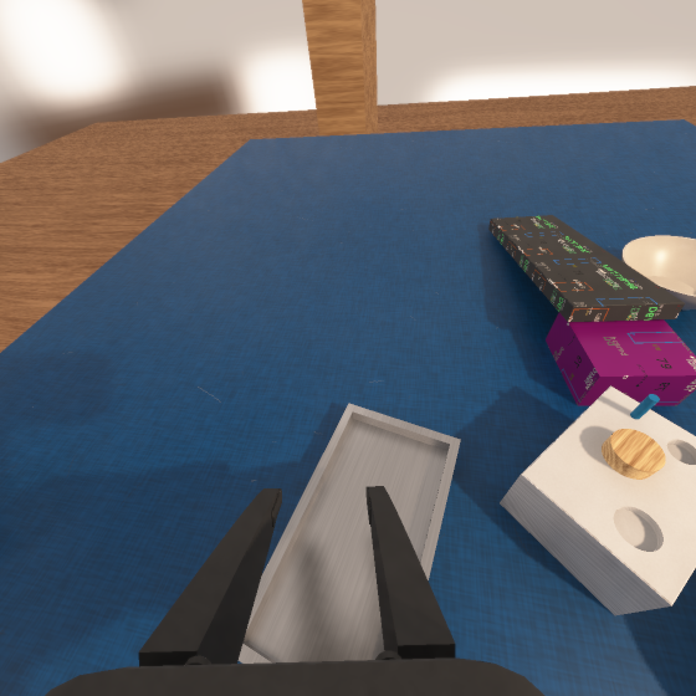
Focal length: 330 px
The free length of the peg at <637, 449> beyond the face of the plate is 0.009 m.
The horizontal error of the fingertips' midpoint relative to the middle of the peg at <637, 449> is 0.139 m.
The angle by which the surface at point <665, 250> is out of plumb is 34°.
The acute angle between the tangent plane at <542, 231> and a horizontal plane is 10°.
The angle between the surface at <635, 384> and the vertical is 0°.
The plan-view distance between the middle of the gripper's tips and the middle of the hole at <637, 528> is 0.128 m.
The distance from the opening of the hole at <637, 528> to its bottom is 0.004 m.
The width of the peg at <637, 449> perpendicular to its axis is 0.020 m.
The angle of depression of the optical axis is 47°.
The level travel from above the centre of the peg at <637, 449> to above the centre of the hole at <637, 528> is 0.031 m.
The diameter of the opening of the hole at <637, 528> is 0.017 m.
